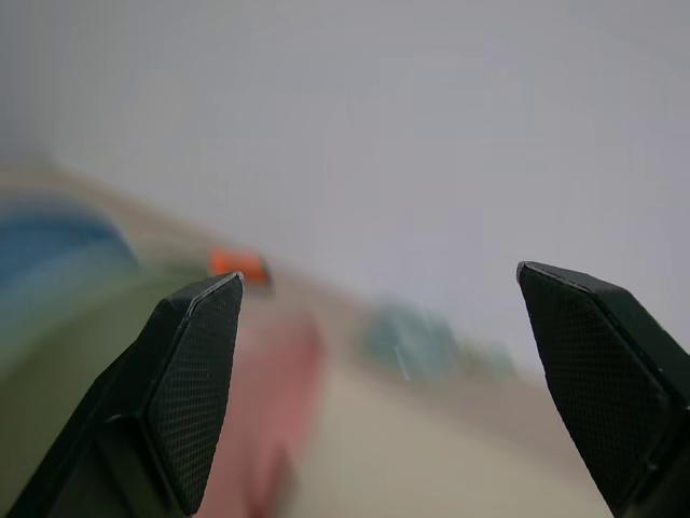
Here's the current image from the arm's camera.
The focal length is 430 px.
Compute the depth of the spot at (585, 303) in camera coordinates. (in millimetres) Close to 75 mm.
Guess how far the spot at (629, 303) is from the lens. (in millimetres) Somewhere near 72 mm.
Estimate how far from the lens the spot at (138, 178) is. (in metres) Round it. About 0.80 m.
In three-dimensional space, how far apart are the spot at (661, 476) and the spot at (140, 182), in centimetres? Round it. Straight line: 87 cm.
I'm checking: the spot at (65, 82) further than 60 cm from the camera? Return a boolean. True
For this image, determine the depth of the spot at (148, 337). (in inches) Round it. Roughly 3 in.
